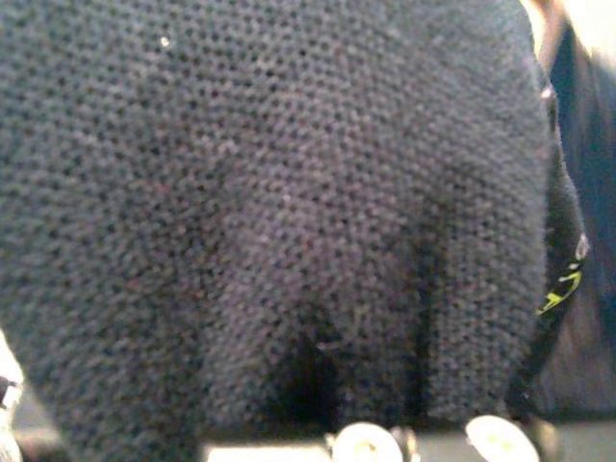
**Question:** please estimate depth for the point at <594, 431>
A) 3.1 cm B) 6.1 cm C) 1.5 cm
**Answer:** B

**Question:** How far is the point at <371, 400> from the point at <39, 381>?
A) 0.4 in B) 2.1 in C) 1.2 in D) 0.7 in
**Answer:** B

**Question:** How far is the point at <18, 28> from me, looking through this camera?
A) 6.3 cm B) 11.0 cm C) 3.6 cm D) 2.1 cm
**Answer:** A

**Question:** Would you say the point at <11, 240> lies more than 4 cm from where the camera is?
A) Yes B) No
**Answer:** A

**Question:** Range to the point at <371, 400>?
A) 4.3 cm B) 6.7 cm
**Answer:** B

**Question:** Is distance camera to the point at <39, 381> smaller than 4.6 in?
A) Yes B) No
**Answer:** A

